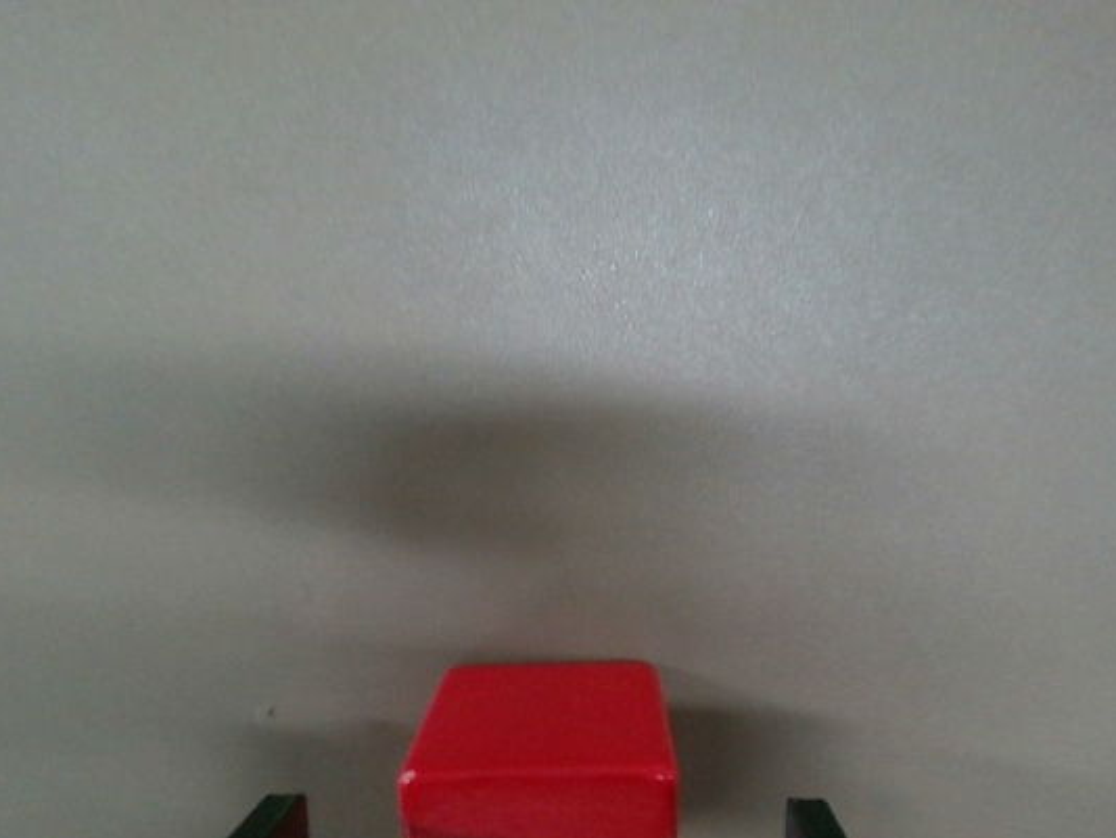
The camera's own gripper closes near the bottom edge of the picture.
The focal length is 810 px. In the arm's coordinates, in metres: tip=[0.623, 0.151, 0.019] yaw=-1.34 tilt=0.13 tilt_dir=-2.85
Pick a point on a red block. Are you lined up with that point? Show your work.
Red block: pixel (540, 772)
Spot straight below the gripper: (549, 816)
Offset right in the image: about 0.001 m
Offset up in the image: about 0.026 m
Image right, in the arm's axes = (cos(yaw), sin(yaw)) = (cos(-1.34), sin(-1.34)) = (0.229, -0.973)
Image up, in the arm's axes = (-sin(yaw), cos(yaw)) = (0.973, 0.229)
Move = offset right * image right + offset up * image up = 0.001 * (0.229, -0.973) + 0.026 * (0.973, 0.229) = (0.026, 0.005) m
Target = tip + move = (0.623, 0.151) + (0.026, 0.005) = (0.649, 0.156) m
Length of the move = sqrt(0.026^2 + 0.005^2) = 0.026 m
Lined up (within 0.02 m)? 0.026 >= 0.02, so no
